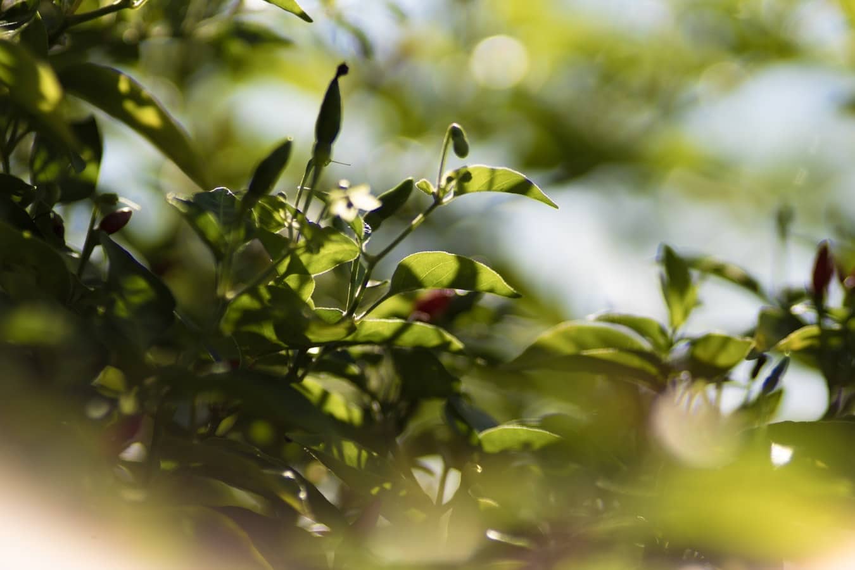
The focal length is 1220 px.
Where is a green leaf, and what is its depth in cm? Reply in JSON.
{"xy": [591, 352], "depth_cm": 38.2}
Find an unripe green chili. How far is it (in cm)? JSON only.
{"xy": [329, 120], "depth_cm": 31.7}
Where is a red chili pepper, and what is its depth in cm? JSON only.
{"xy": [823, 270], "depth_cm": 40.8}
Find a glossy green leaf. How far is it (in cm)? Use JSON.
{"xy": [134, 113], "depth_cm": 37.1}
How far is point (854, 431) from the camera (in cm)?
34.3
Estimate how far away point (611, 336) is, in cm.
39.2
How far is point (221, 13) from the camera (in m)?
0.47
